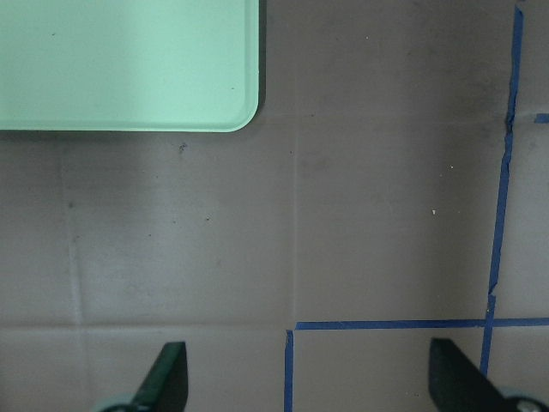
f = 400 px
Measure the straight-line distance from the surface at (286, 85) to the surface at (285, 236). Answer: Approx. 162 millimeters
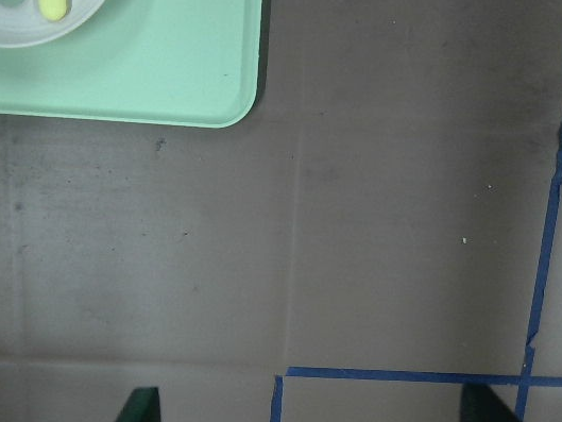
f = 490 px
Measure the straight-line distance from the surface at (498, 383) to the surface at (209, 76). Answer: Approx. 393 millimeters
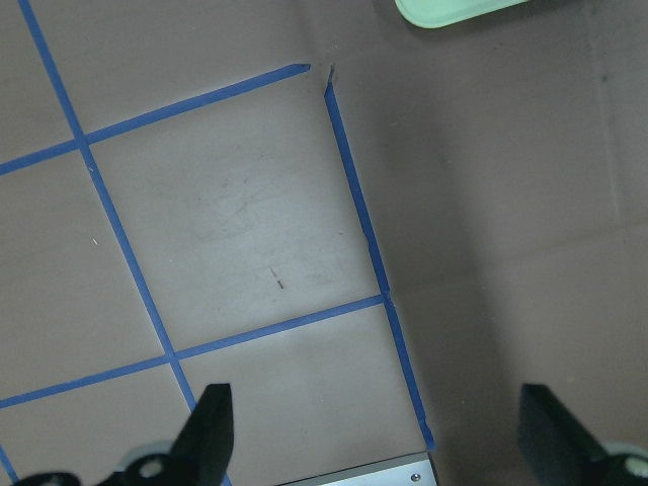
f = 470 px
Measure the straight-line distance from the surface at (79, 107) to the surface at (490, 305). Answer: Approx. 453 millimeters
